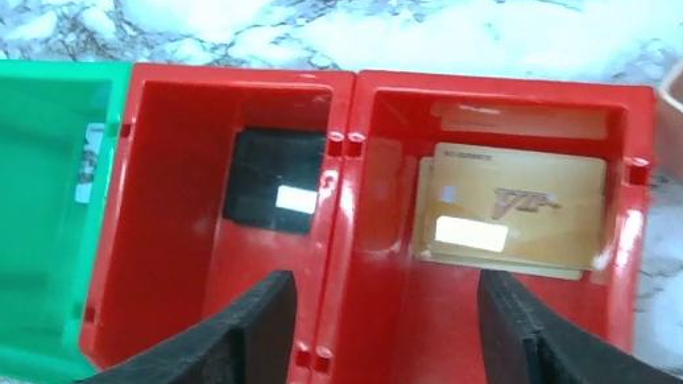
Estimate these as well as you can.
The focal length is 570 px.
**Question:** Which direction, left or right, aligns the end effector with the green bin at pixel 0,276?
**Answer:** left

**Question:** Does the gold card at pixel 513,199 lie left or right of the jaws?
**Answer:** right

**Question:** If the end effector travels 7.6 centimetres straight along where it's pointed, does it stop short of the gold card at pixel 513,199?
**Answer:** yes

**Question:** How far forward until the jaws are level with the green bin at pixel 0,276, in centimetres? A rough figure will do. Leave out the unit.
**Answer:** 11

